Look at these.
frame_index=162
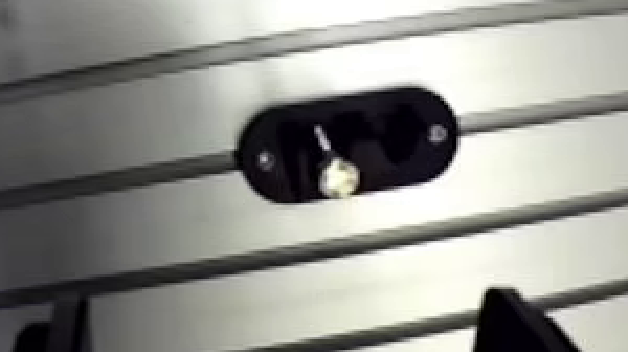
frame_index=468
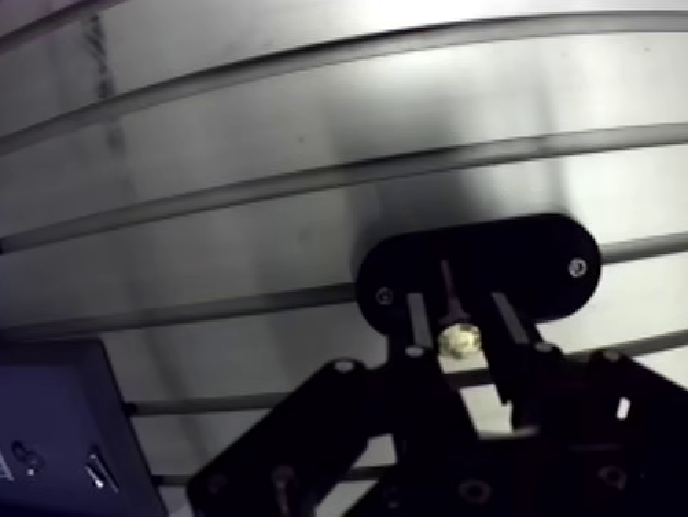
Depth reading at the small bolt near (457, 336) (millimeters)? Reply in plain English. As far as I can tell, the small bolt near (457, 336) is 175 mm from the camera.
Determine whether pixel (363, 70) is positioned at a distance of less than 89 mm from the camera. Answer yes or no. no
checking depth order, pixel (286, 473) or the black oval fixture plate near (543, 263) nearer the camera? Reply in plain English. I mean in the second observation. Measured from the camera, the closer of pixel (286, 473) and the black oval fixture plate near (543, 263) is pixel (286, 473).
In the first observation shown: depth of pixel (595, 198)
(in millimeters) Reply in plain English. The camera is separated from pixel (595, 198) by 411 mm.
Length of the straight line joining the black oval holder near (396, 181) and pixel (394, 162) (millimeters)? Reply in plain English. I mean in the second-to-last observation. The actual distance between the black oval holder near (396, 181) and pixel (394, 162) is close to 34 mm.
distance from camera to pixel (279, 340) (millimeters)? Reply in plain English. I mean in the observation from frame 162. Pixel (279, 340) appears at a camera distance of 395 mm.
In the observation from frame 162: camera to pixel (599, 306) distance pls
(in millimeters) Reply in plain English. The distance between the lens and pixel (599, 306) is 419 mm.
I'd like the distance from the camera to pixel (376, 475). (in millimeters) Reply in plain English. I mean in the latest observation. The depth at pixel (376, 475) is 257 mm.
